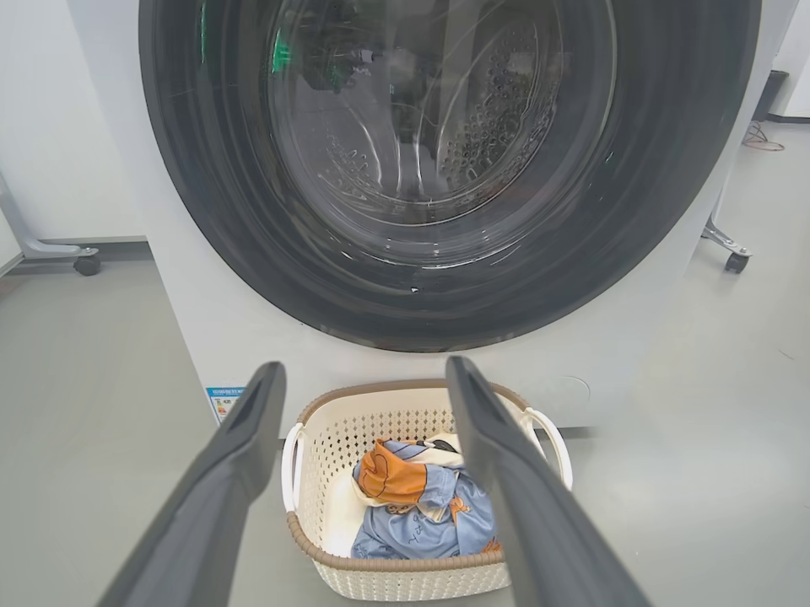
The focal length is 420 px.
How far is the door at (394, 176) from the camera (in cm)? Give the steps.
Physical span ≈ 47.1 cm
Edges: (170, 176), (705, 176)
Span in pixels = 705 − 170 = 535 px
Depth = focal length × physical span ÷ span in pixels = 420 × 47.1 ÷ 535 = 37.0 cm
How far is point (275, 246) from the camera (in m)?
0.409
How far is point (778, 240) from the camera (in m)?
1.161
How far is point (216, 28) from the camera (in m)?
0.311
